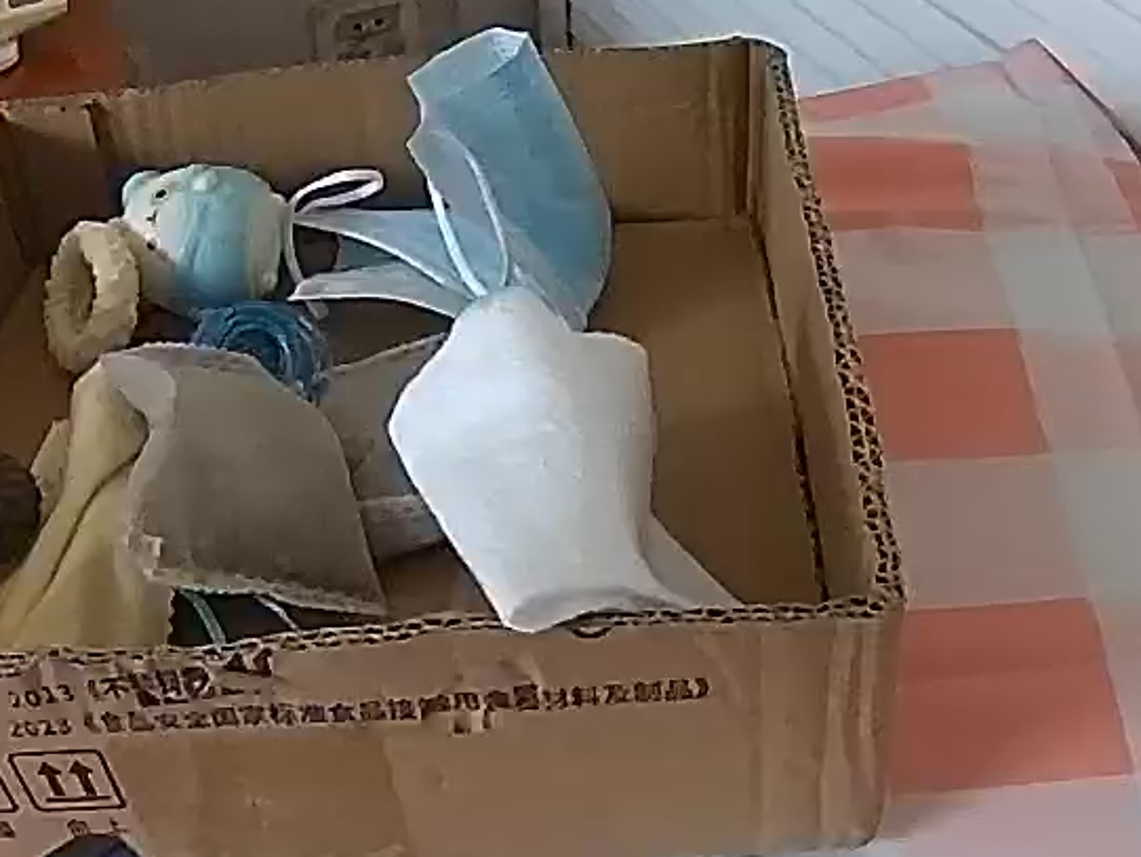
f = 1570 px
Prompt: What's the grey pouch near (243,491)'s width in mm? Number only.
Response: 54

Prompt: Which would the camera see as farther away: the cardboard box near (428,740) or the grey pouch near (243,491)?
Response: grey pouch

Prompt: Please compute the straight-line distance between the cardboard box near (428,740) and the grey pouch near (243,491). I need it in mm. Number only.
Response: 96

